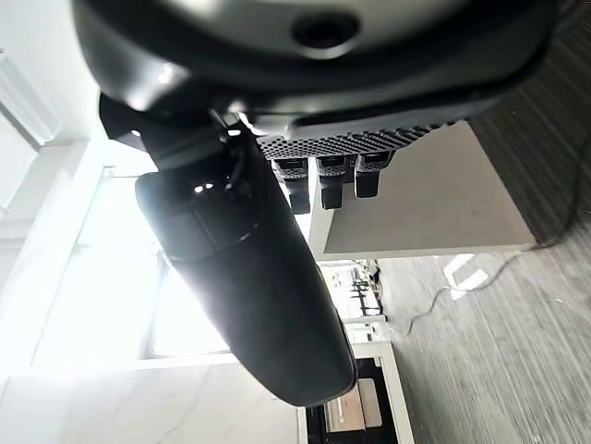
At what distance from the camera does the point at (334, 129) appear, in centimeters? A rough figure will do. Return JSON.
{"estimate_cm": 6}
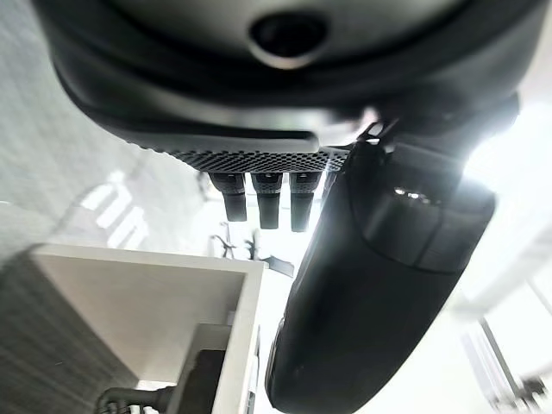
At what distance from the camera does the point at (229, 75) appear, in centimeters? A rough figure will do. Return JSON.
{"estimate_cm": 6}
